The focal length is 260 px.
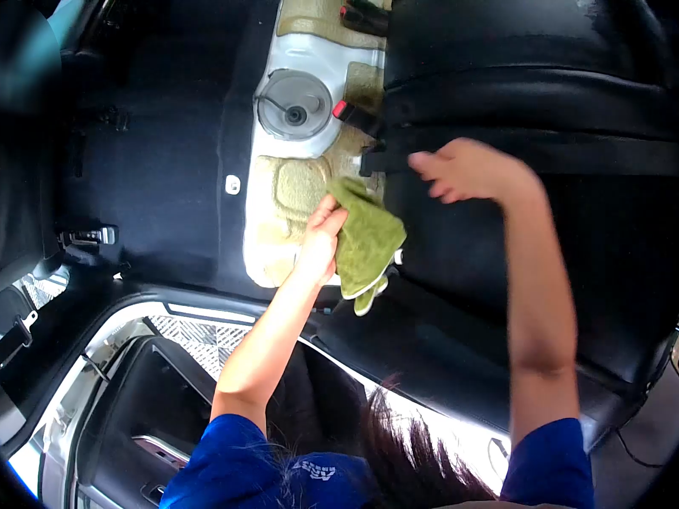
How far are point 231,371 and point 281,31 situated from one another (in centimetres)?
73.8

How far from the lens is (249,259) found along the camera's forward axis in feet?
2.232

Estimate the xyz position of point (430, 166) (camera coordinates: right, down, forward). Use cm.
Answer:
(10.1, -9.6, 26.3)

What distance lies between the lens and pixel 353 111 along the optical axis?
24.27 inches

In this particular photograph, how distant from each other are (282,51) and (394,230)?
534mm

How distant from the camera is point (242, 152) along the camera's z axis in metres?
0.556

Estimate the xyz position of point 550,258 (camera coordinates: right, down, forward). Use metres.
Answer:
(0.198, 0.007, 0.186)

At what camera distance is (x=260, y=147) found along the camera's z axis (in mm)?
566

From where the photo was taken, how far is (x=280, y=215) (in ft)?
2.099

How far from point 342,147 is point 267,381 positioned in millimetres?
603

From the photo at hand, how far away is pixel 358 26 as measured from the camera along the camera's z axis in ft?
1.703

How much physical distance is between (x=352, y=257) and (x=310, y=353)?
1.680 feet

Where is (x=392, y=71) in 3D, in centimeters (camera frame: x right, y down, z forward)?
(11.5, -39.4, 45.5)

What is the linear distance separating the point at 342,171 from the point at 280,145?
0.672ft

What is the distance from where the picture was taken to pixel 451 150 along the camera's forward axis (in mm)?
251

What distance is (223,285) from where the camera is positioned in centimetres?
75.0

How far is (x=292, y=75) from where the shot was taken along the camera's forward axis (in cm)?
52.4

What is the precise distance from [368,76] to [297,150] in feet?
0.924
